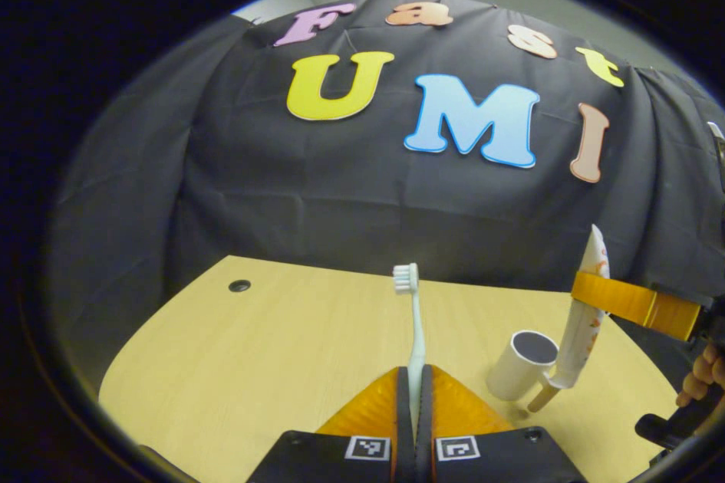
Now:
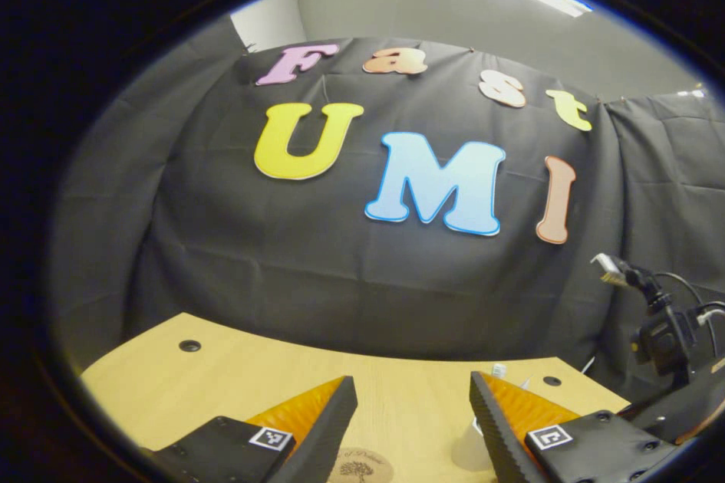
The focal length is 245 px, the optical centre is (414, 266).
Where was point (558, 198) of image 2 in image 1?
[592, 141]
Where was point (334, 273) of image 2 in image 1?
[377, 202]
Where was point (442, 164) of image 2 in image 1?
[477, 102]
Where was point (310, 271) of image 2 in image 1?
[353, 201]
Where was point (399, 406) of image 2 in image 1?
[441, 323]
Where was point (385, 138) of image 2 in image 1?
[419, 79]
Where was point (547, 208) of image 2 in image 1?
[581, 149]
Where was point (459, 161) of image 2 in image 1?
[494, 100]
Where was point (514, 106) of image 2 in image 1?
[545, 57]
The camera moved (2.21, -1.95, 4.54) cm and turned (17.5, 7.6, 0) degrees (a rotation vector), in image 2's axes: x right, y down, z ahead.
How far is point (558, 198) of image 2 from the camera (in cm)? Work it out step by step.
Match in image 1: (592, 141)
Lens distortion: too large to triangulate
Depth by eye ≈ 72.3 cm
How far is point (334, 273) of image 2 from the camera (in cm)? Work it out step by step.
Match in image 1: (377, 202)
Lens distortion: too large to triangulate
Depth by eye ≈ 66.6 cm
